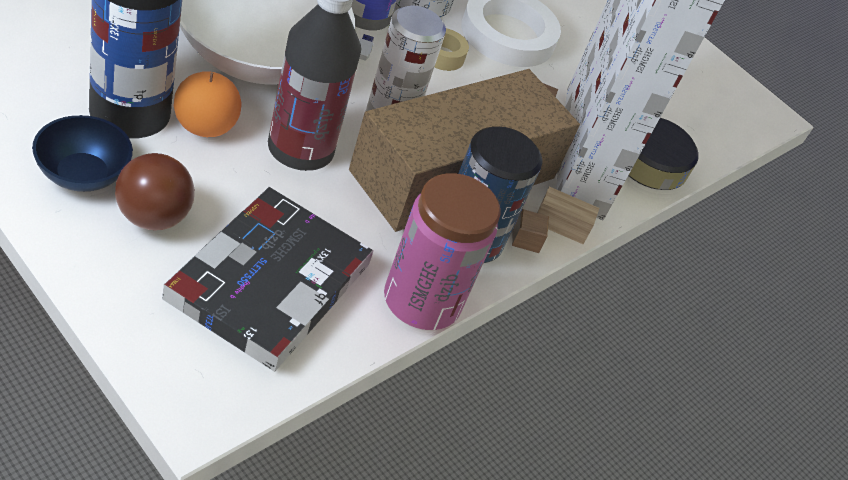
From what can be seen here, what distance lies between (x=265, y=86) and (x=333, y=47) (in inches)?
7.30

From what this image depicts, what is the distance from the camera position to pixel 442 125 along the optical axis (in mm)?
1013

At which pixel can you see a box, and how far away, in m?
(446, 133), 1.007 m

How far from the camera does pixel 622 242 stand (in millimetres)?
1117

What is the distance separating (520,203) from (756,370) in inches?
48.92

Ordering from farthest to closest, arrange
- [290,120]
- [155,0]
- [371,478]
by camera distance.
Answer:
[371,478] > [290,120] > [155,0]

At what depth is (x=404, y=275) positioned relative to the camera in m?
0.910

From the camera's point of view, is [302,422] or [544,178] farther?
[544,178]

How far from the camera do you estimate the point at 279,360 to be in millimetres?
875

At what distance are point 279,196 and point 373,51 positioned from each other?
0.908 ft

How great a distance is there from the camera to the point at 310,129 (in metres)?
1.001

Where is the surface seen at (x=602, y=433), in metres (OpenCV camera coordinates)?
(0.307, 0.333, 1.859)

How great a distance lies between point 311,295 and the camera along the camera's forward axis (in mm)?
916

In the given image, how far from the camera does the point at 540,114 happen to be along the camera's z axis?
3.477 feet

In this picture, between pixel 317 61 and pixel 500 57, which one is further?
pixel 500 57

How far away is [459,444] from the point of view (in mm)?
1773

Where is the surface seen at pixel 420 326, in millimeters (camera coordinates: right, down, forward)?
(-3, 75, 939)

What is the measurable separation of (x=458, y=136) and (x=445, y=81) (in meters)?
0.193
